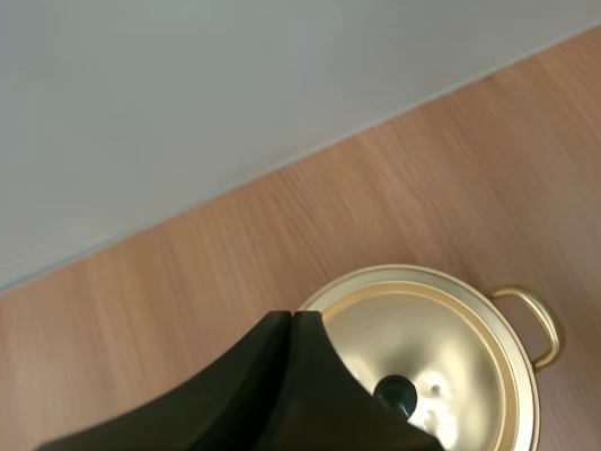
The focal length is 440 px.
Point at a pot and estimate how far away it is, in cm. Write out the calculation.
Position in the image: (425, 342)
Edges: (373, 267), (539, 428)
Apparent span = √((539 - 373)² + (428 - 267)²) = 231 px
True span ≈ 14.1 cm
Distance = focal length × true span / apparent span = 440 × 14.1 / 231 = 26.9 cm
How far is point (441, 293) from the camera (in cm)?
29.3
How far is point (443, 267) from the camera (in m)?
0.363
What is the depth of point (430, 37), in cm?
31.4
